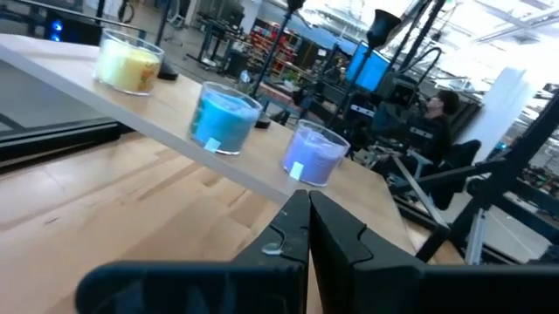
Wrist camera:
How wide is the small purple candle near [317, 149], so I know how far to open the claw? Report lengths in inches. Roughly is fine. Maybe 2 in.
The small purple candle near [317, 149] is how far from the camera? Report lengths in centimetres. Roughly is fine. It's about 25 cm away.
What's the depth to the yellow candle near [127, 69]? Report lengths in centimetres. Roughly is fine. Around 25 cm.
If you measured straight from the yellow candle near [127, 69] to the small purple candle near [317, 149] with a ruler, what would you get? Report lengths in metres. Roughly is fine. Estimated: 0.19 m.
